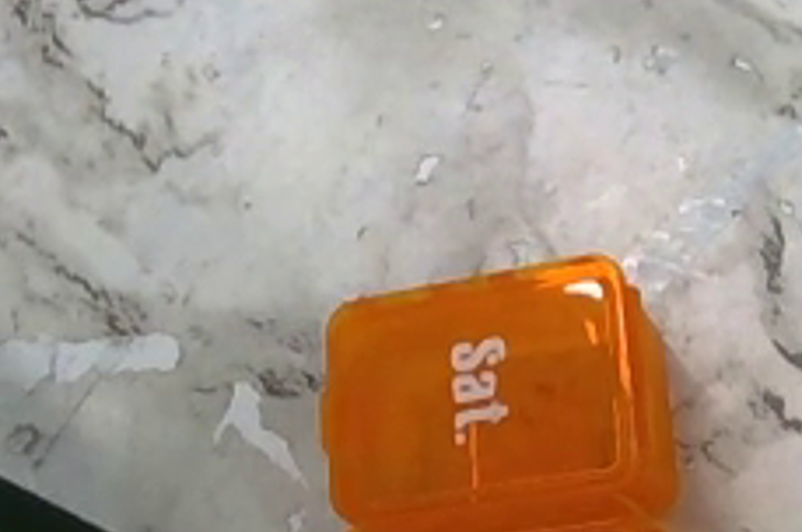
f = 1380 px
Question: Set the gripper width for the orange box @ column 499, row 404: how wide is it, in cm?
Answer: about 4.1 centimetres

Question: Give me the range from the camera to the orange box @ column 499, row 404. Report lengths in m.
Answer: about 0.158 metres

